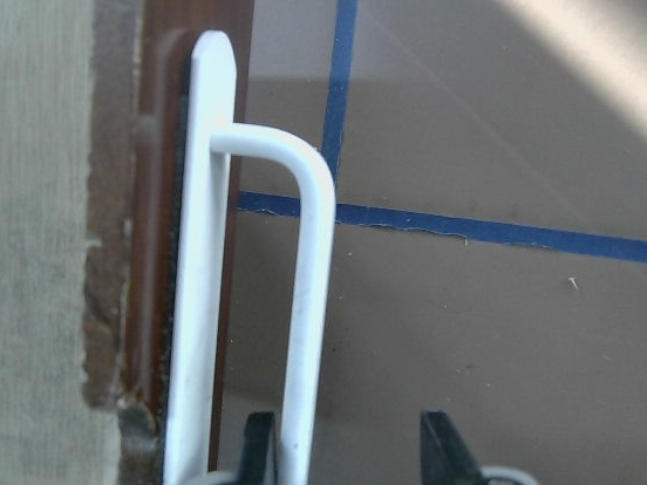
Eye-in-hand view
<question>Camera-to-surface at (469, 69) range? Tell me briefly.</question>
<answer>25.3 centimeters, roughly.</answer>
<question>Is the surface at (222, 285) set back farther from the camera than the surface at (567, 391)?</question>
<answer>no</answer>
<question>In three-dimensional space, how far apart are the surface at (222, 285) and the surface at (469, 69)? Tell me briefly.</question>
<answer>About 16.7 centimeters, straight-line.</answer>
